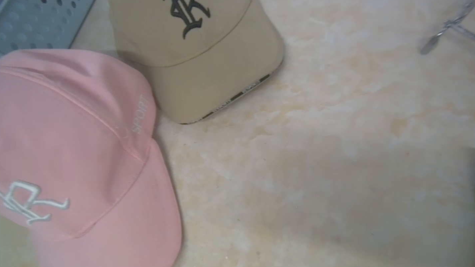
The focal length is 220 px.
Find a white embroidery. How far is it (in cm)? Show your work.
Pixel: (11, 202)
Opposite edges: (22, 214), (35, 184)
Size in pixels = sqrt((35 - 22)**2 + (214 - 184)**2) = 33 px
True size ~ 2.7 cm
Depth = focal length * true size / size in pixels = 220 * 2.7 / 33 = 18.0 cm
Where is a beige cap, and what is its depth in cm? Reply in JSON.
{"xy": [192, 25], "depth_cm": 23.3}
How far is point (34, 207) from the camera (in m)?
0.188
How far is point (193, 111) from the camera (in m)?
0.246
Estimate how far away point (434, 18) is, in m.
0.242
